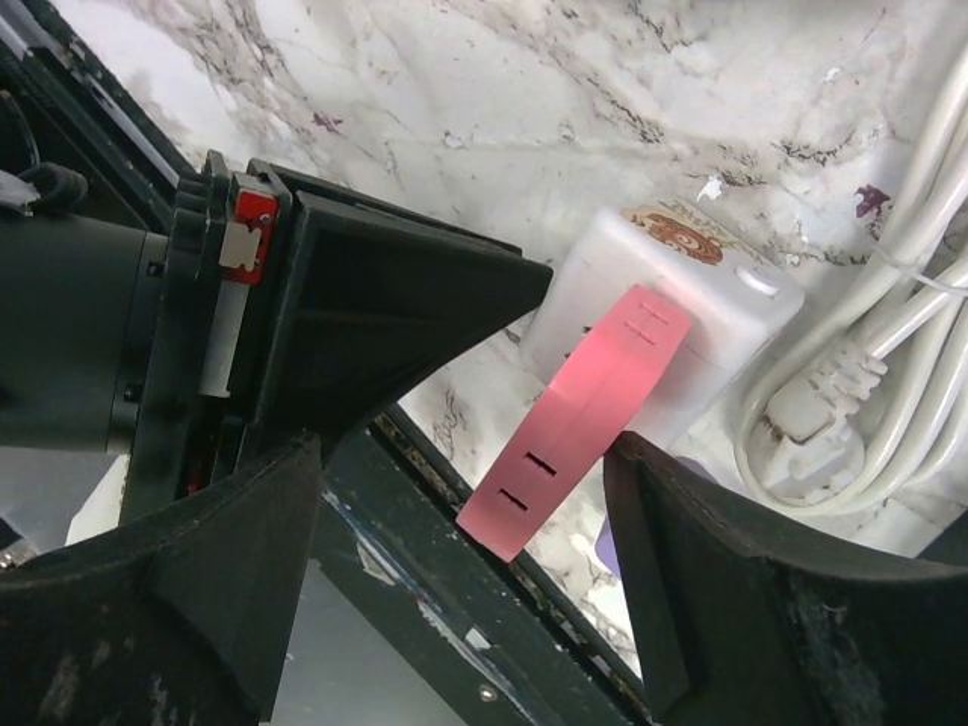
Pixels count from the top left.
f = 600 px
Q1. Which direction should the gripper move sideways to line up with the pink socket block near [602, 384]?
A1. Right

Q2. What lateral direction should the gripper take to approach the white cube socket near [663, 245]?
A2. Right

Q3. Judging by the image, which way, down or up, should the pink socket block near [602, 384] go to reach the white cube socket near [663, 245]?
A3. Up

